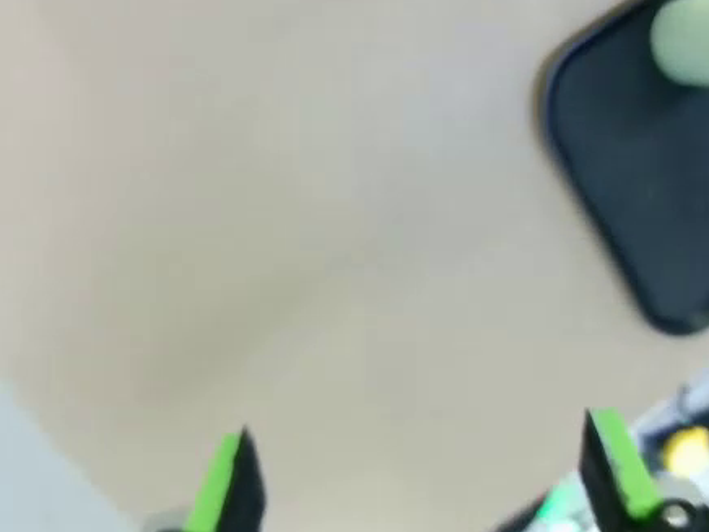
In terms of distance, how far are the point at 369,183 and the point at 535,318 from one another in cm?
16.5

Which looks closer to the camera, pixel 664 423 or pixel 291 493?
pixel 291 493

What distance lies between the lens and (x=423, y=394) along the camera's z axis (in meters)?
0.443

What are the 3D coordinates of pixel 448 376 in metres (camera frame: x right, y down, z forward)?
(0.070, 0.084, 0.442)

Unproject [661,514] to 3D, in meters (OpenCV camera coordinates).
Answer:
(0.055, 0.046, 0.091)

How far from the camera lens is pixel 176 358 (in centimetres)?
41.5

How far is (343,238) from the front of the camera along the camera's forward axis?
0.408m

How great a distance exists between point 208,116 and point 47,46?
0.423 ft

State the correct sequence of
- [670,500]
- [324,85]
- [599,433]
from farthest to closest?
1. [324,85]
2. [599,433]
3. [670,500]

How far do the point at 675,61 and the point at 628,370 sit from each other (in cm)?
25.5

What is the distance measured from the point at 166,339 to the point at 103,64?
0.197 metres

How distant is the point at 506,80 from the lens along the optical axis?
0.392 meters

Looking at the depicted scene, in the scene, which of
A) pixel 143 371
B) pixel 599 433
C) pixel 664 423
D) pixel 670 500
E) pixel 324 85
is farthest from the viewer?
pixel 664 423

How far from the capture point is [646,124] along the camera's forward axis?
408 mm

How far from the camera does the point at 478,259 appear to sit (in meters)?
0.422

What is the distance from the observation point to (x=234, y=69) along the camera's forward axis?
372 mm

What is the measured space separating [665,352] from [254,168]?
1.218 feet

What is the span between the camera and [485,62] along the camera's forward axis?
1.271ft

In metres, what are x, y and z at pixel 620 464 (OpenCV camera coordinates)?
(0.053, 0.041, 0.107)

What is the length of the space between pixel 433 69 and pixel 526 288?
0.175 metres

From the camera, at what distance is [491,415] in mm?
455

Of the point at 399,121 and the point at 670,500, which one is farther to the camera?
the point at 399,121

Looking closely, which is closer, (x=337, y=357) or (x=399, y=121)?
(x=399, y=121)
